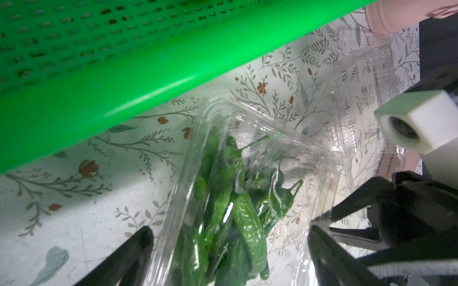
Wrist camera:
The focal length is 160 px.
the green basket @ <67, 63> relative to the jaws, all three axes please
Use a full sentence. Answer: The move that takes the tool tip to the green basket @ <67, 63>, in its own frame, is 10.8cm left, 8.4cm up and 5.6cm forward.
Am I, at my fingertips, closer than 9.4cm to the container @ <274, 149>? Write 1 for yes and 0 for no. Answer: 0
